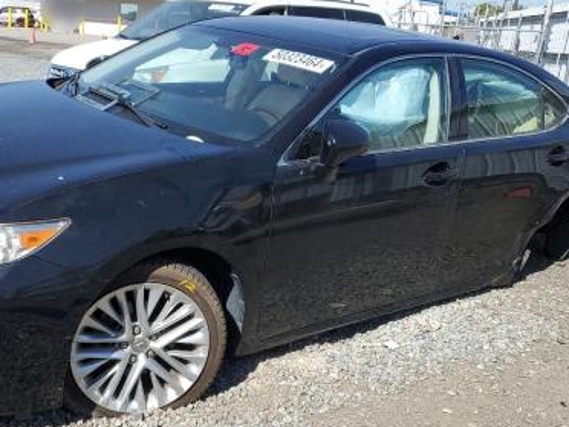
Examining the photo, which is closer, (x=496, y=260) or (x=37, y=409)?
(x=37, y=409)

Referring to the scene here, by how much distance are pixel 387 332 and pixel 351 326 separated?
21cm

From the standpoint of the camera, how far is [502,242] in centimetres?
473

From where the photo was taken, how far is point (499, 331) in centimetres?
454

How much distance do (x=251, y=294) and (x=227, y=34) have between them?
68.1 inches

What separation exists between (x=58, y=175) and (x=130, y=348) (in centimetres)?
77

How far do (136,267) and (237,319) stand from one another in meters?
0.64

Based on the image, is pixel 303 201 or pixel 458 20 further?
pixel 458 20

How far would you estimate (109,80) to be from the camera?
13.5 ft

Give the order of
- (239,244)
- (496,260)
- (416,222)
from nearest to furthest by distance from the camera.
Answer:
(239,244)
(416,222)
(496,260)

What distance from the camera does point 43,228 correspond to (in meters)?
2.59

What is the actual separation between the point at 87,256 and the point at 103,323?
35 cm

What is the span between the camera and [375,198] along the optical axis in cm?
369

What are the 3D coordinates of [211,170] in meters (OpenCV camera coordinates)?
(-0.31, -0.18, 3.09)

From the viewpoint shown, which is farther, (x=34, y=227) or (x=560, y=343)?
(x=560, y=343)

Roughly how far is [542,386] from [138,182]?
2.44 m

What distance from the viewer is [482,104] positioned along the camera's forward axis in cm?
443

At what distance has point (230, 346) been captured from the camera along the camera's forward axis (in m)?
3.41

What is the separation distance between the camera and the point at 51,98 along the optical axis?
3.86 meters

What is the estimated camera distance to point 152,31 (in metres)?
10.9

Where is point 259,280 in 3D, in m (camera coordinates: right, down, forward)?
(-0.12, 0.30, 3.28)

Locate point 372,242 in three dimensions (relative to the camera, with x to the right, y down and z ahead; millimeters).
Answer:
(443, 151, 3765)

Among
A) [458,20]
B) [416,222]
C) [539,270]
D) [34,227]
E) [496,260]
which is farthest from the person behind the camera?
[458,20]
